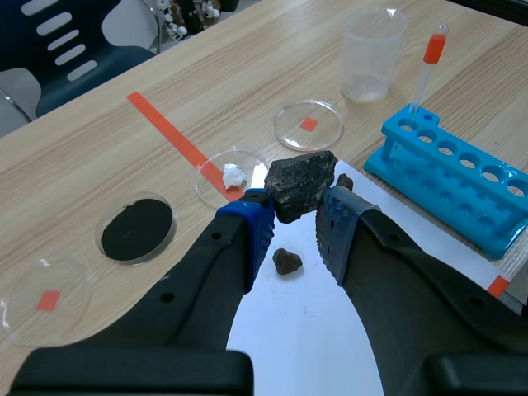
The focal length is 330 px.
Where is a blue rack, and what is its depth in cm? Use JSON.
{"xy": [435, 179], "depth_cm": 33.7}
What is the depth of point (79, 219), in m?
0.38
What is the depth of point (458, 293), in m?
0.08
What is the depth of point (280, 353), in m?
0.28
